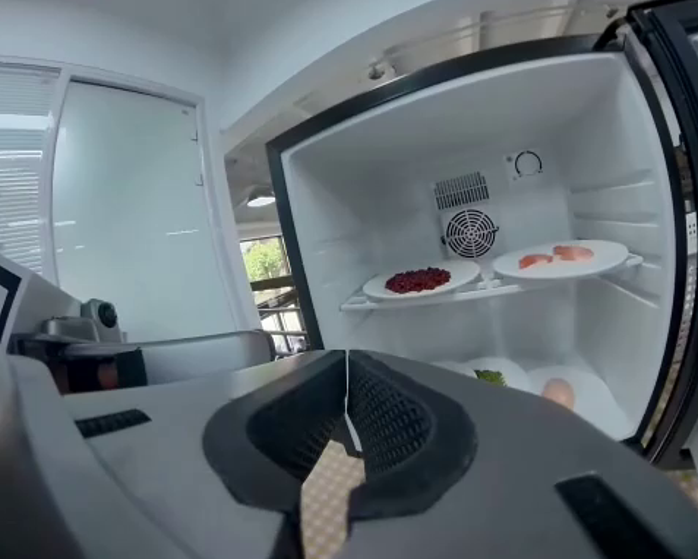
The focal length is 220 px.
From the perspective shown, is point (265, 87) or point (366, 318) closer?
point (366, 318)

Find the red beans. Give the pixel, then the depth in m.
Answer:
(419, 281), 0.270 m

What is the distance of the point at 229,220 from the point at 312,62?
44.77 inches

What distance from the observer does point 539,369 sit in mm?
298

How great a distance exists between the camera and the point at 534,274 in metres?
0.176

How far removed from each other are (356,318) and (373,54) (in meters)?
1.464

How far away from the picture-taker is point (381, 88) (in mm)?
157

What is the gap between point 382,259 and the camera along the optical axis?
1.358 ft

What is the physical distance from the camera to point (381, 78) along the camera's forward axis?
2062mm

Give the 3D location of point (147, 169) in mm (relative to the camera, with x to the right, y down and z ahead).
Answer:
(-1193, -602, 916)

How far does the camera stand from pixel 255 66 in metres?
1.078

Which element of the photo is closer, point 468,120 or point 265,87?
point 468,120

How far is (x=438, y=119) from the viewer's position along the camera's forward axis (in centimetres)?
18.6

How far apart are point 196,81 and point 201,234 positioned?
1247 mm

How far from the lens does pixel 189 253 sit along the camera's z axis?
1165mm

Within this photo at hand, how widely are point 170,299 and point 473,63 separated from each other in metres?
1.473

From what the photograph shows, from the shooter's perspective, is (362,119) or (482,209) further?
(482,209)

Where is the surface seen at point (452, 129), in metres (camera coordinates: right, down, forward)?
(0.126, -0.175, 0.212)
